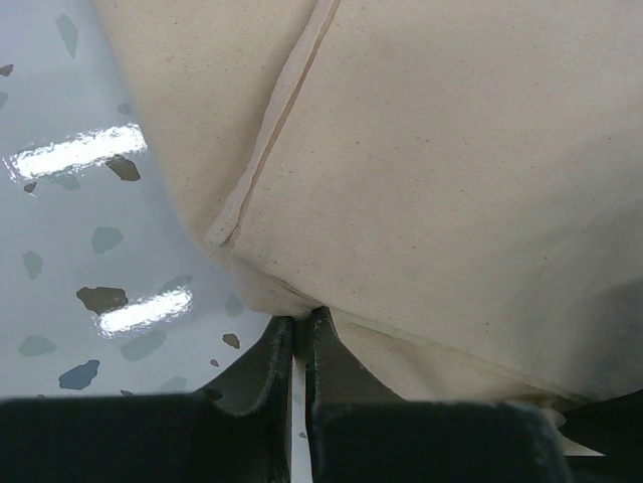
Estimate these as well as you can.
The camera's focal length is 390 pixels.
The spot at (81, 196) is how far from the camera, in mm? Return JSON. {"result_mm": 156}
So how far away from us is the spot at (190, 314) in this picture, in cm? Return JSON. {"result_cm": 18.0}
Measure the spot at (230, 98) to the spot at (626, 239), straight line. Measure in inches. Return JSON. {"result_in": 7.4}
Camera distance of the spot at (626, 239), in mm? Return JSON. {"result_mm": 183}
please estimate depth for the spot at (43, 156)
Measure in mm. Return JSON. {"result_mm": 149}
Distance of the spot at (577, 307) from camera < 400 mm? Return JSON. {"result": true}
